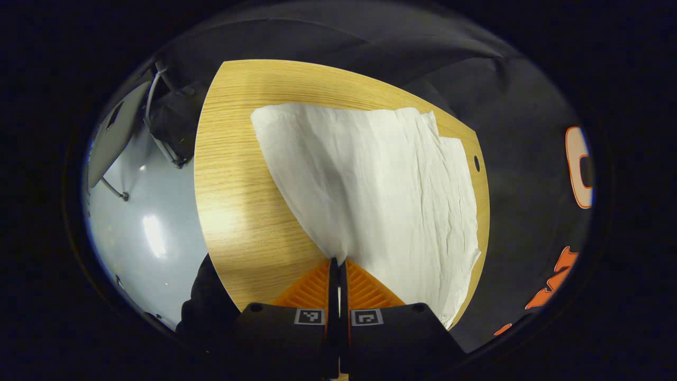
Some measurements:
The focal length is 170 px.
Could you estimate how far the trousers seen at (380, 180) is from the camera? 0.170 m
Guess how far the spot at (303, 79) is from the lens. 0.144 m
how far apart the spot at (392, 280) and the trousers seen at (380, 180) 0.134 m
depth of the spot at (392, 280) 0.169 m
Find the depth of the spot at (266, 73). 0.124 m
